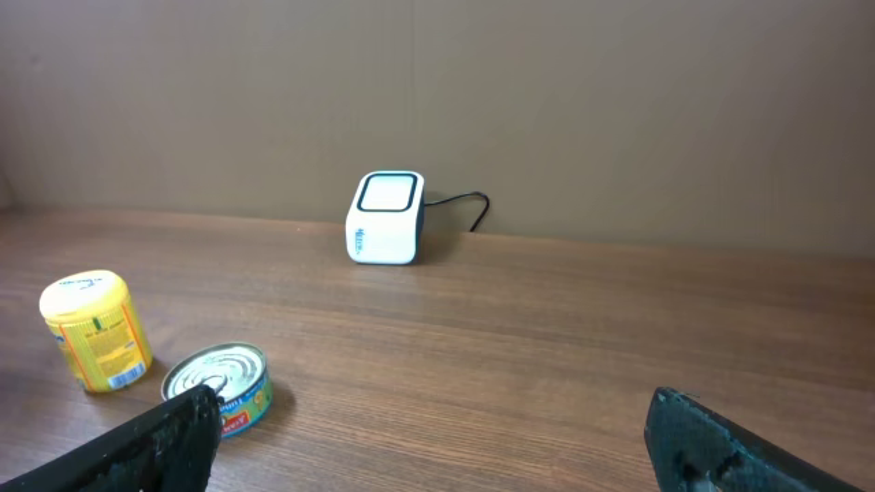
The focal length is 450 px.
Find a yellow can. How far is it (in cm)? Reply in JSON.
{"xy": [86, 305], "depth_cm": 33.6}
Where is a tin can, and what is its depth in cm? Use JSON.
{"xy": [226, 368], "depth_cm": 34.0}
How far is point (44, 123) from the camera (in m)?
0.779
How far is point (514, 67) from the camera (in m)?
0.557
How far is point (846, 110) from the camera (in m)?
0.492
